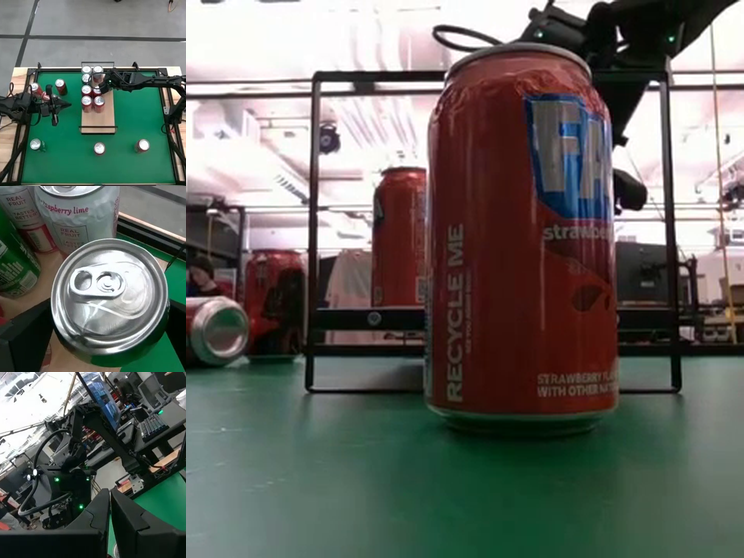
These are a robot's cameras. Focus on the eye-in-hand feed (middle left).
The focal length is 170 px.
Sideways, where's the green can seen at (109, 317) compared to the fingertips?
4mm to the left
